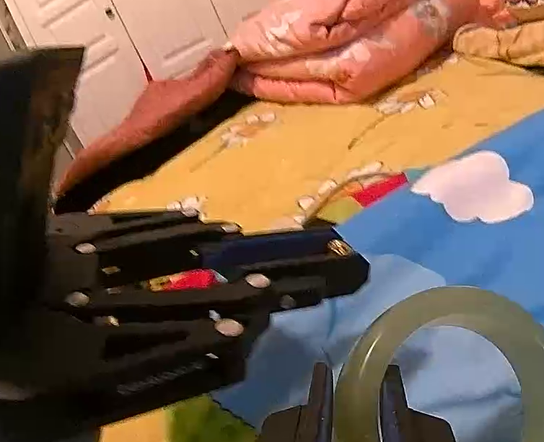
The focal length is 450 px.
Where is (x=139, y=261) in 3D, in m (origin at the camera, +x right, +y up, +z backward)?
(-0.056, -0.016, -0.180)

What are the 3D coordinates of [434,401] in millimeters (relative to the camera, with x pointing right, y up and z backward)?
(63, -72, -157)

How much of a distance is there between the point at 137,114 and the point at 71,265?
47.82 inches

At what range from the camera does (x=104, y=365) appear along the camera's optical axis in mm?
108

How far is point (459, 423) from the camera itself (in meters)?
0.14

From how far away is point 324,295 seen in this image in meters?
0.16

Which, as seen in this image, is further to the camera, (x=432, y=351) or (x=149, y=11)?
(x=149, y=11)

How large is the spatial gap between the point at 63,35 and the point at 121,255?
205.5cm

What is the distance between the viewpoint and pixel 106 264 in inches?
6.79

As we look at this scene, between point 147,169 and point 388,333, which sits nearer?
point 388,333

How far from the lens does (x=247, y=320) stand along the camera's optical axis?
13.7cm

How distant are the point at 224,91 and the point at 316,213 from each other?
0.82 meters

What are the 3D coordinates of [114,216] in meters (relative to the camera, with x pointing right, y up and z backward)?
(-0.075, 0.003, -0.201)

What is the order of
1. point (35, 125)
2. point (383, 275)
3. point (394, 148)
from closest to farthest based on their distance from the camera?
point (35, 125) → point (383, 275) → point (394, 148)

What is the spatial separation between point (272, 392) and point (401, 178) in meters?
0.39

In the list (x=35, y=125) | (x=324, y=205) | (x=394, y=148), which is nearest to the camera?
(x=35, y=125)

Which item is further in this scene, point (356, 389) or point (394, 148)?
point (394, 148)

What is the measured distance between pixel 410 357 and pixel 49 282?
0.15 m

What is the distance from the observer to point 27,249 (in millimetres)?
115

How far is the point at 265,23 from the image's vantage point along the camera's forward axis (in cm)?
113.8

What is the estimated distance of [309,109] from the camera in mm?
1050

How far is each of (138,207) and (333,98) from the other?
51.5cm

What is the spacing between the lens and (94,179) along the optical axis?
1.25 metres
